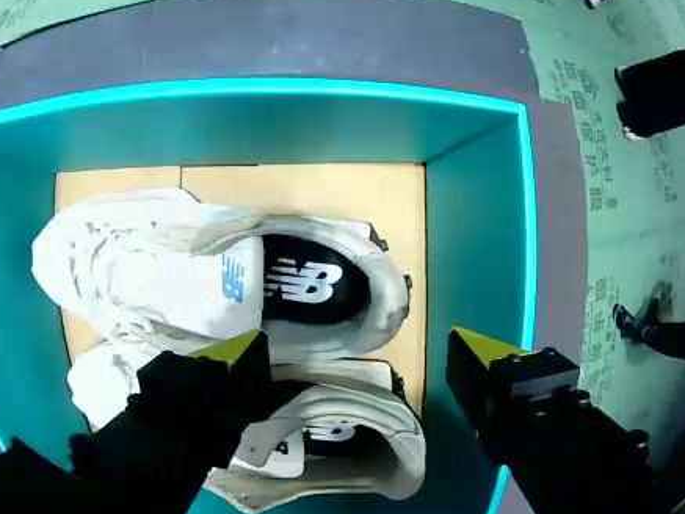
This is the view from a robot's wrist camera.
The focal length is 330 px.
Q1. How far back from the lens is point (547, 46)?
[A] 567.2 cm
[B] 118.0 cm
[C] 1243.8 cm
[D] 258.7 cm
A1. B

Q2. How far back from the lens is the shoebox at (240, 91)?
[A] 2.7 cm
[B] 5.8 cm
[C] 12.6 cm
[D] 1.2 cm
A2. C

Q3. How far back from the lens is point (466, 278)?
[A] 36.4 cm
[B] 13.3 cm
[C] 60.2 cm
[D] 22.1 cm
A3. D

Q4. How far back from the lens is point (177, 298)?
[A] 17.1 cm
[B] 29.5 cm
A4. A

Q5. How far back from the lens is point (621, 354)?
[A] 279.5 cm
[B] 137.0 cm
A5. B

